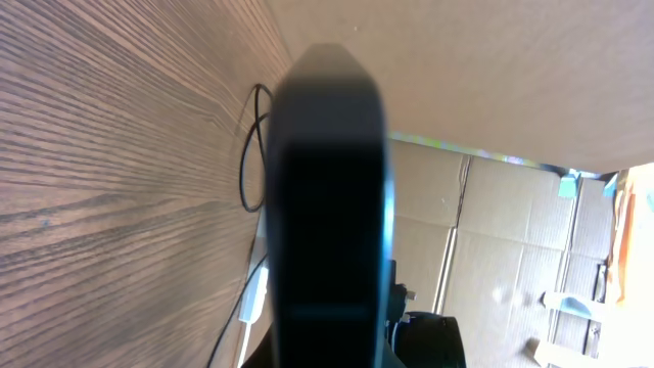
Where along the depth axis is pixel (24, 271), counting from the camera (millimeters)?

173 mm

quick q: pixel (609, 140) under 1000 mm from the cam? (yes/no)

Yes

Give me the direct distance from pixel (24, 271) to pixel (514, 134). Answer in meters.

0.816 m

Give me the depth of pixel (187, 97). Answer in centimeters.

29.0 cm

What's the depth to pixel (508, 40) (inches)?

16.1 in

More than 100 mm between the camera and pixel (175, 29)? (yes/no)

Yes

